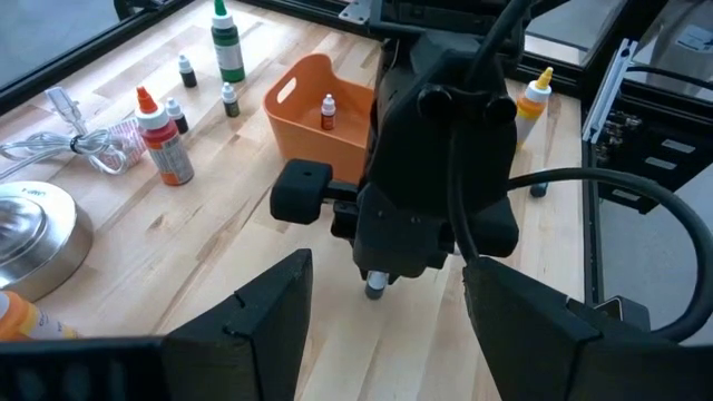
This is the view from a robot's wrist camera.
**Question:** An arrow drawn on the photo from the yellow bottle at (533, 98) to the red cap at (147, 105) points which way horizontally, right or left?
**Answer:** left

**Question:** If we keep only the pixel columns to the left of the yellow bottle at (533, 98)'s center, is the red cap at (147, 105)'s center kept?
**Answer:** yes

